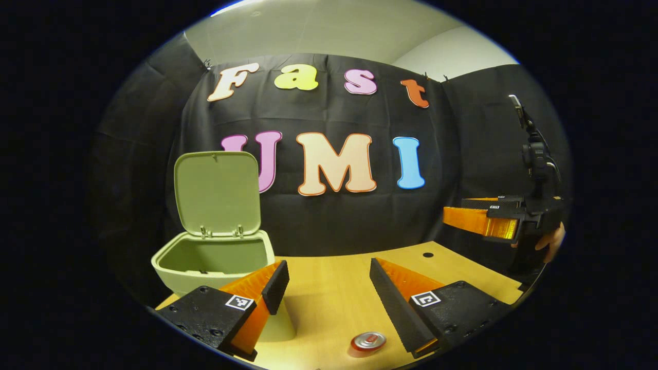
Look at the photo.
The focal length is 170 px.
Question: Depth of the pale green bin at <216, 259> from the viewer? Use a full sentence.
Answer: From where the picture was taken, the pale green bin at <216, 259> is about 290 mm away.

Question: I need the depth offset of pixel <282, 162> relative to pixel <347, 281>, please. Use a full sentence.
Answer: The depth of pixel <282, 162> minus the depth of pixel <347, 281> comes out to 178 mm.

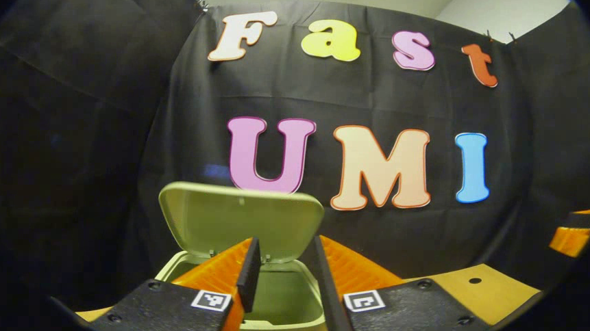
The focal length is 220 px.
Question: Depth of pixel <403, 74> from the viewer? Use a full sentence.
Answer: From where the picture was taken, pixel <403, 74> is about 658 mm away.

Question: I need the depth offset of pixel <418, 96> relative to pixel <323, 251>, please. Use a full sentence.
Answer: The depth of pixel <418, 96> minus the depth of pixel <323, 251> comes out to 511 mm.

